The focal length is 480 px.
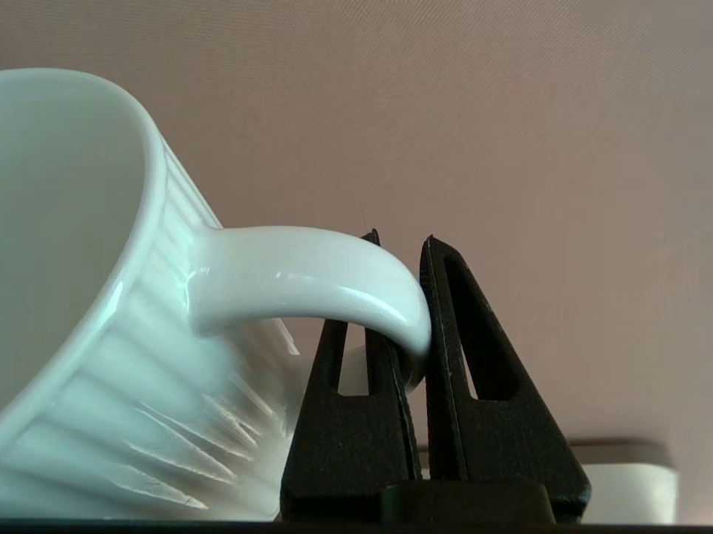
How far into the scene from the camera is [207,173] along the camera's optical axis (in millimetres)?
285

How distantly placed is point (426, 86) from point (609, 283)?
0.599ft

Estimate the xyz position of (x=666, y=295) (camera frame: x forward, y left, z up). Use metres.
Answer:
(0.310, -0.206, -0.019)

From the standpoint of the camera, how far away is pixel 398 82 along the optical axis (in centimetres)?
23.2

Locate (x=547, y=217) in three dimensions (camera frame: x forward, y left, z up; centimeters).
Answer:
(27.8, -11.3, 2.9)

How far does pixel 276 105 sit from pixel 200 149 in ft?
0.182

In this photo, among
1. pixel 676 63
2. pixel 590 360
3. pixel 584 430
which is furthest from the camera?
pixel 584 430

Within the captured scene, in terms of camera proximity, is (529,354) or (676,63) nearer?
(676,63)

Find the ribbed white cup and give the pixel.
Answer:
(39,297)

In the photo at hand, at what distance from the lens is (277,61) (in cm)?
23.2

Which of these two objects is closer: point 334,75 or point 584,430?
point 334,75

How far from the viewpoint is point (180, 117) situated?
0.853 feet

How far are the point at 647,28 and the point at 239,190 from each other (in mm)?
223

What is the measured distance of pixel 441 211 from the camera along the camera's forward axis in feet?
0.931

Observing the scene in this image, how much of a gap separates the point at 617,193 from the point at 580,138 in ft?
0.147

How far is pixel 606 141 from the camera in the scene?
0.788ft

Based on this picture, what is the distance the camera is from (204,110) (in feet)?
0.842

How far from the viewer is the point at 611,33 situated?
0.205 metres
